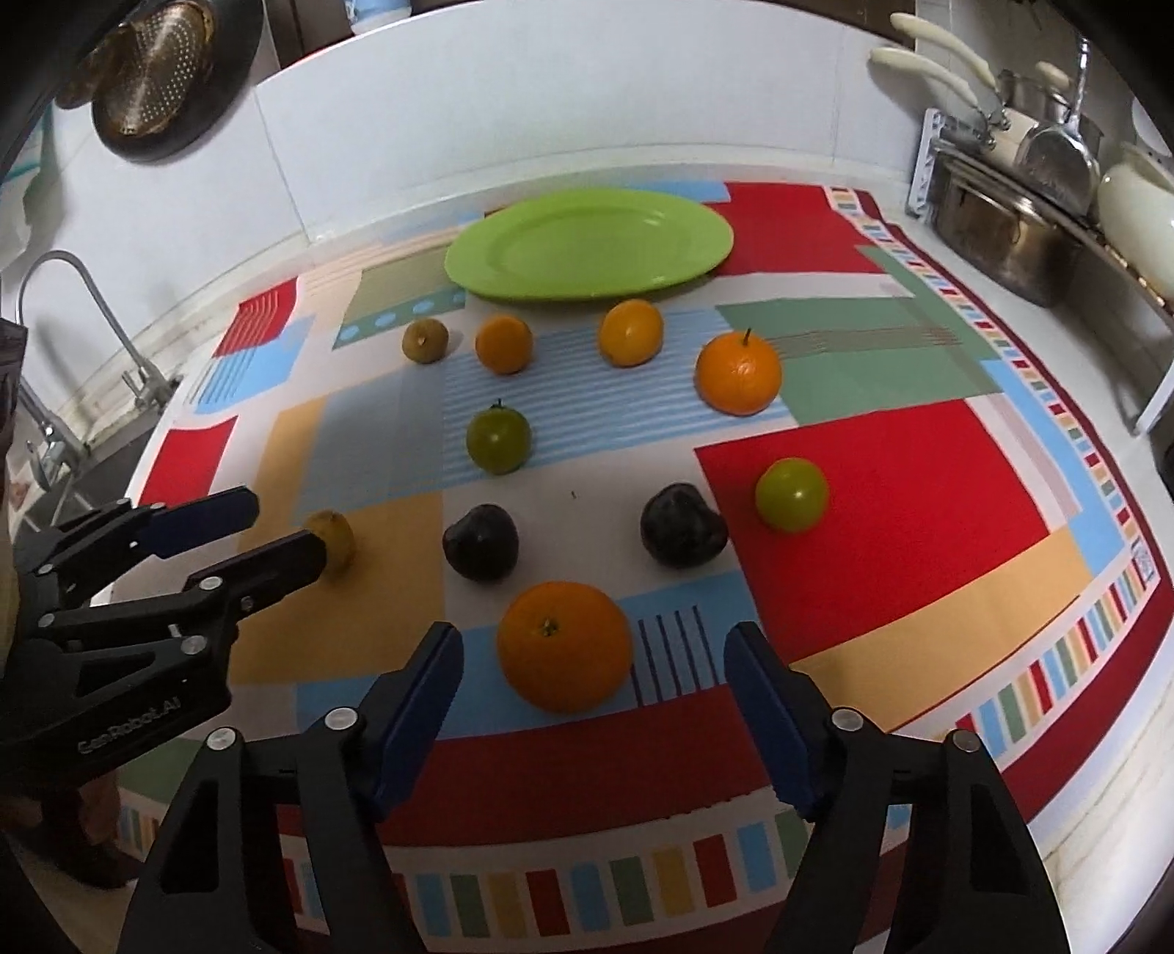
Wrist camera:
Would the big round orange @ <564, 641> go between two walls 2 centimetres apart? no
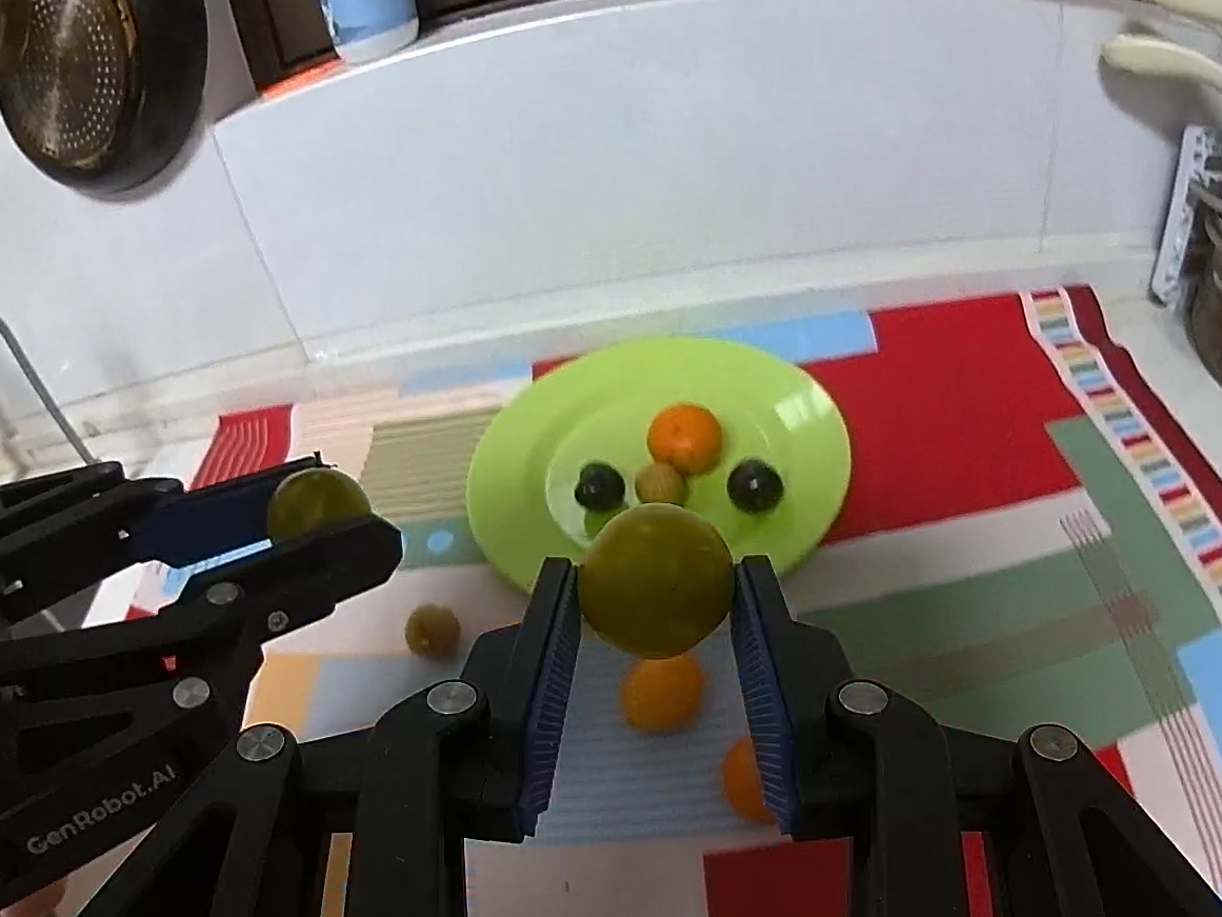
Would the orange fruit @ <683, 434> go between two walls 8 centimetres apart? yes
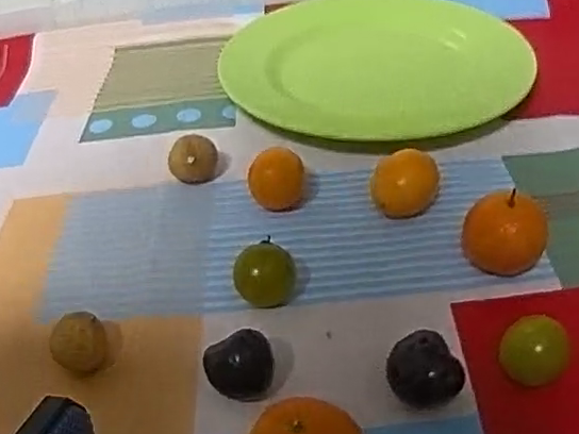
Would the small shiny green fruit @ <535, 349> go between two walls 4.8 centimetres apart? yes
